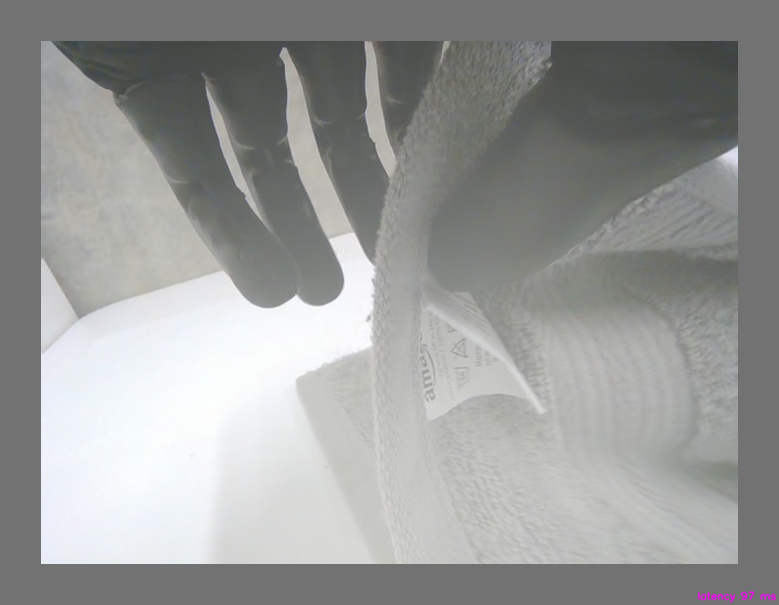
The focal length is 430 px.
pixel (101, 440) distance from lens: 28.5 centimetres.
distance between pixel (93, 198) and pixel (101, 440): 42.8 centimetres.
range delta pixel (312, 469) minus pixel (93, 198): -35.4 centimetres.
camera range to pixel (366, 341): 32.9 centimetres.
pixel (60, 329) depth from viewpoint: 54.7 centimetres.
